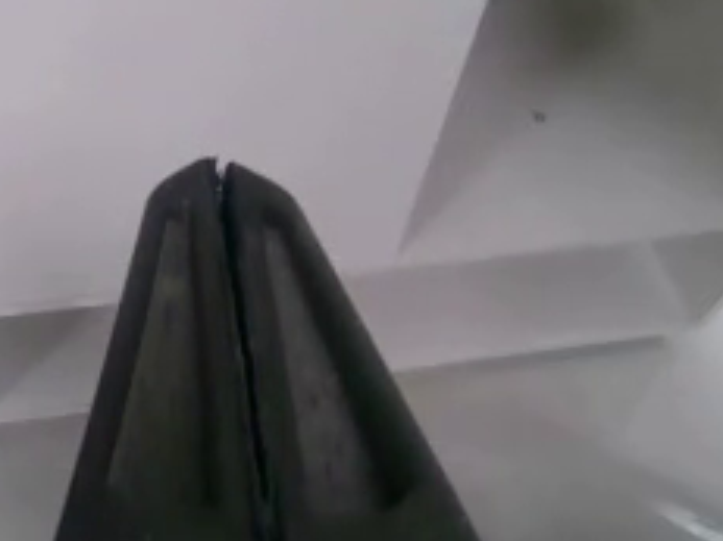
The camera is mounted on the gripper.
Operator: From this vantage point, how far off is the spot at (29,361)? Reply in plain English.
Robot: Relative to the camera, the spot at (29,361) sits at a depth of 47.7 cm.
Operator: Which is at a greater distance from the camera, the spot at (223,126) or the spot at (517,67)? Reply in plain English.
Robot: Of the spot at (223,126) and the spot at (517,67), the one with the larger depth is the spot at (517,67).
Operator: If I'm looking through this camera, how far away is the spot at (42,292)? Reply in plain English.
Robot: From where the picture was taken, the spot at (42,292) is about 38.6 cm away.
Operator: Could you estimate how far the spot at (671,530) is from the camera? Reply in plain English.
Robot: The spot at (671,530) sits 51.8 cm from the camera.
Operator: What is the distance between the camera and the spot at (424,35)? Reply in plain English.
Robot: From the viewpoint of this photo, the spot at (424,35) is 33.0 cm away.
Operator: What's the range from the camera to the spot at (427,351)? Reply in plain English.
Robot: From where the picture was taken, the spot at (427,351) is about 52.7 cm away.
